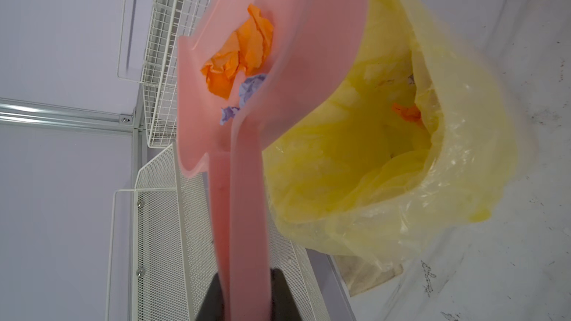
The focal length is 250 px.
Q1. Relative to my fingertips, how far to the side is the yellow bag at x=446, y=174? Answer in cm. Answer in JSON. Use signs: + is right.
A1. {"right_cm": 11.8}

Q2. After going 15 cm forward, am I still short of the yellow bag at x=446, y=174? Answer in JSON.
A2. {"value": false}

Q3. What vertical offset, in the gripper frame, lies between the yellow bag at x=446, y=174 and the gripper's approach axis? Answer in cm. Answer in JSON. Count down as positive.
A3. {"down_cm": -0.7}

